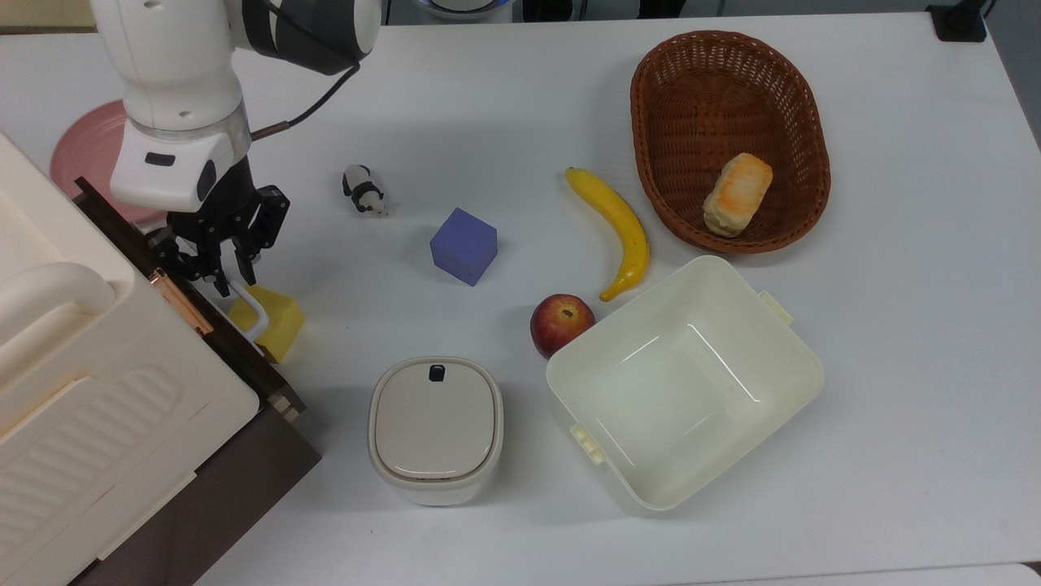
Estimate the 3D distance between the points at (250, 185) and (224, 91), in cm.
10.7
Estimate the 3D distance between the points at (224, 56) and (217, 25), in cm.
2.5
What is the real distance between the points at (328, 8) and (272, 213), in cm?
23.2
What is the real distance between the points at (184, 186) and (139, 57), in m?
0.094
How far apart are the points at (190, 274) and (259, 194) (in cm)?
10.0
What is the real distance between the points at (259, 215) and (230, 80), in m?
0.185
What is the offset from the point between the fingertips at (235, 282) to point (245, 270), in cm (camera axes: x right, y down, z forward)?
1.4, -1.2, -1.0
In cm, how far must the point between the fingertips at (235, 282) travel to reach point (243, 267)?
2.3
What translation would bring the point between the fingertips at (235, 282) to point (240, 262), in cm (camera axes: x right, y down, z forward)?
0.8, -2.1, -0.8
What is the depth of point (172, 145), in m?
0.552
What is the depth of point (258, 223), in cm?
72.7
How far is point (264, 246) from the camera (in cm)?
72.5
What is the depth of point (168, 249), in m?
0.655
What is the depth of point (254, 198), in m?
0.678
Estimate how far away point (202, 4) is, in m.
0.496
